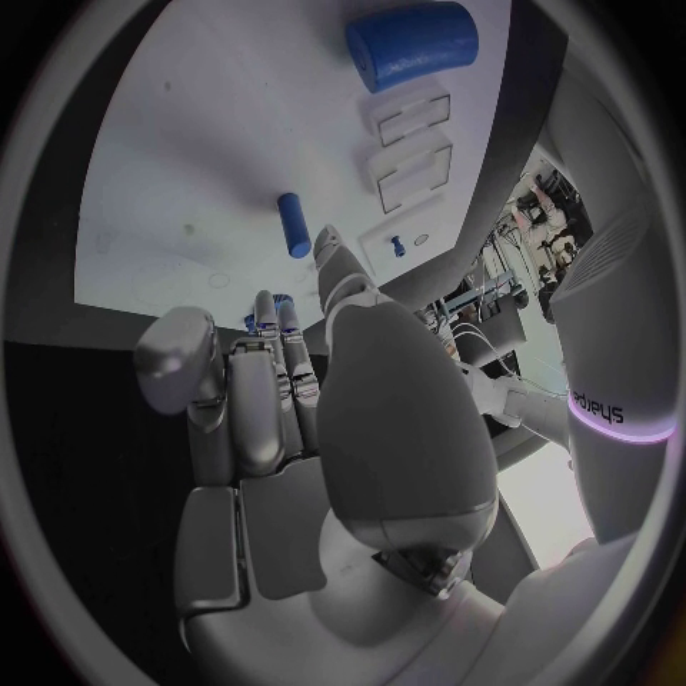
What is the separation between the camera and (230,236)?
141mm

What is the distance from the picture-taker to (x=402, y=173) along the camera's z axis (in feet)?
0.415

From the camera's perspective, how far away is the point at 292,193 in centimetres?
12.5

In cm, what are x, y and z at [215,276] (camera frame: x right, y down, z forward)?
(-12.7, -5.5, 17.3)

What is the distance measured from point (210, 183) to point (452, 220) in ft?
0.983

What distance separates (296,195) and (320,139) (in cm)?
3.7

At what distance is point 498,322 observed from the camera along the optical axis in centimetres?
111.7

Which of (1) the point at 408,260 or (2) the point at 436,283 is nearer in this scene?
(1) the point at 408,260

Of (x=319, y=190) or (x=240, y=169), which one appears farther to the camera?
(x=319, y=190)

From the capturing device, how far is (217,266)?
0.163 m

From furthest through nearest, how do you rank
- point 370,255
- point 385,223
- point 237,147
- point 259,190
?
1. point 370,255
2. point 385,223
3. point 259,190
4. point 237,147

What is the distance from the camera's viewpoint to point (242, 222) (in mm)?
135

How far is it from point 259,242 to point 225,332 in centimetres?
17.9

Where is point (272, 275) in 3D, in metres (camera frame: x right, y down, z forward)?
(-0.076, -0.063, 0.214)

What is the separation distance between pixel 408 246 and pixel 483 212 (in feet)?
0.512

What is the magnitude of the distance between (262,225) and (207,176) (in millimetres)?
60

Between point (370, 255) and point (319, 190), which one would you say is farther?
point (370, 255)

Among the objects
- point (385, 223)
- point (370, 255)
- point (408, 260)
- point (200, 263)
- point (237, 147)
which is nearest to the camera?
point (237, 147)

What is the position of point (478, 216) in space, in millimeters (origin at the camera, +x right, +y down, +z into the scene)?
(237, -170, 248)

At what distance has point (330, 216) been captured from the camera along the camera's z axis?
170 mm

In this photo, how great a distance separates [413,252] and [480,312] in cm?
131.1

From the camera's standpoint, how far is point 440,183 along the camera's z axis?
140 mm

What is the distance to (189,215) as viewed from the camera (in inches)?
4.09
